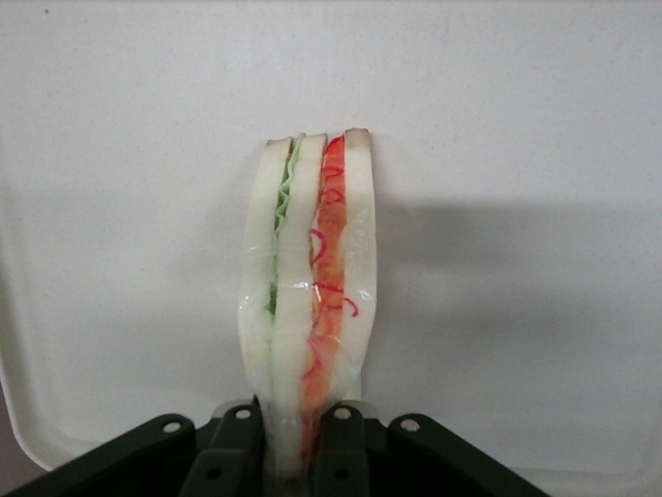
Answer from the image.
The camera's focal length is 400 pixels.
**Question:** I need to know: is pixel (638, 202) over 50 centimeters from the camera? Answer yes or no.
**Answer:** No

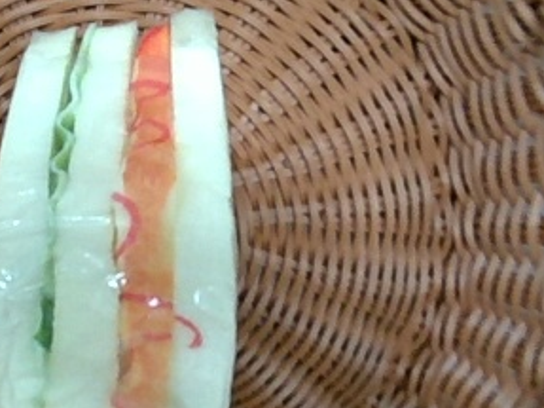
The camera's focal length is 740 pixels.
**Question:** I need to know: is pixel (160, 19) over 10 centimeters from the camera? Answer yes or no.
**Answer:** Yes

